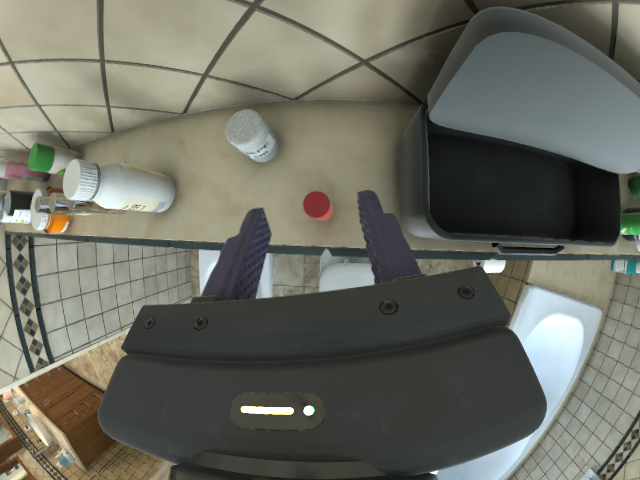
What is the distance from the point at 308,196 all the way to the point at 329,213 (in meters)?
0.030

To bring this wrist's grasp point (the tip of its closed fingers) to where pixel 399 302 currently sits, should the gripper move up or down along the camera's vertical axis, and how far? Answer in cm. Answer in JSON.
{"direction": "down", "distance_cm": 3.1}

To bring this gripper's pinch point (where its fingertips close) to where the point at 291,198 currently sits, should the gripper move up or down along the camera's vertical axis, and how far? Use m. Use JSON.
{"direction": "up", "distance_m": 0.027}

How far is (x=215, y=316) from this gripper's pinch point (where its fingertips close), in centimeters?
9.7

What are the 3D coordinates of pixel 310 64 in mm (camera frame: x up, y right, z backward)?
(149, -8, -183)

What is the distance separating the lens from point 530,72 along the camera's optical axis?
0.245 feet

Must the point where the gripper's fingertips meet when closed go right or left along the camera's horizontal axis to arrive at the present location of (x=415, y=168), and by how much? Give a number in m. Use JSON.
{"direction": "right", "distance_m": 0.078}

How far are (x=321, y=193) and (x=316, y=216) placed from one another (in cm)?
1.7

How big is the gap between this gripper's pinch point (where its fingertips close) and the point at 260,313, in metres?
0.095

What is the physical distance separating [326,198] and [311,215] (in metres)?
0.017

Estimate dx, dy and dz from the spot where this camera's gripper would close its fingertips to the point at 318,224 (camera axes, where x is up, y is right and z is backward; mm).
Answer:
(0, 3, -106)

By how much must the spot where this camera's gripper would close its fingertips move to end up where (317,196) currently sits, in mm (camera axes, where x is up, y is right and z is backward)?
(16, 3, -34)

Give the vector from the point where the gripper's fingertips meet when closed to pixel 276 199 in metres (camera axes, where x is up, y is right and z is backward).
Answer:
(0.026, -0.040, -0.109)

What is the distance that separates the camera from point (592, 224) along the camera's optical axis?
7.46 inches

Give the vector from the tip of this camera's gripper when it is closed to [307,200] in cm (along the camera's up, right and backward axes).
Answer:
(1.3, -0.5, -3.5)

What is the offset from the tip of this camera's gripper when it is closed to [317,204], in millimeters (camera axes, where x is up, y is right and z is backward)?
(10, 3, -34)

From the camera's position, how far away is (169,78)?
18.1 centimetres

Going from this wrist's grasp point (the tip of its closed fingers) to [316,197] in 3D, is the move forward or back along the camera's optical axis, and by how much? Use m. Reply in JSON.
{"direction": "forward", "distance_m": 0.034}

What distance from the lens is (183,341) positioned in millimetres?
59

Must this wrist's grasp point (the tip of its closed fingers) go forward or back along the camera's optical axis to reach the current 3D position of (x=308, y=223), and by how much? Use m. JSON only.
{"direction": "forward", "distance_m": 0.107}
